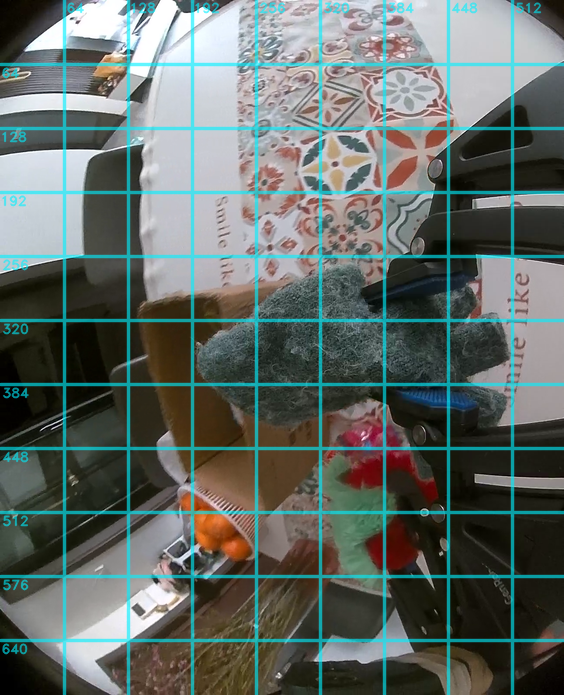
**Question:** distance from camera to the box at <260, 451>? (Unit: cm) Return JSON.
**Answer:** {"estimate_cm": 23}

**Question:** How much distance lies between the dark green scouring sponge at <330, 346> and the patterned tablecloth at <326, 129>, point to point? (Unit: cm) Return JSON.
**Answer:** {"estimate_cm": 30}

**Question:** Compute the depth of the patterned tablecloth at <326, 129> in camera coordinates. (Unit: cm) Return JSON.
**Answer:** {"estimate_cm": 25}

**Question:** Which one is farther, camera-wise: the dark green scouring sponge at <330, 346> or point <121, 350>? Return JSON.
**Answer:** {"estimate": "point <121, 350>"}

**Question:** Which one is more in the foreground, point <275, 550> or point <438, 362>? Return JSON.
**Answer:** {"estimate": "point <438, 362>"}

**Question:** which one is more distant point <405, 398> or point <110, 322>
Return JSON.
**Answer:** {"estimate": "point <110, 322>"}

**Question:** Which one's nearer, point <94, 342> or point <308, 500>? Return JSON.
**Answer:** {"estimate": "point <308, 500>"}

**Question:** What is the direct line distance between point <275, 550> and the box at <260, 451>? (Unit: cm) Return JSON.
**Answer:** {"estimate_cm": 59}

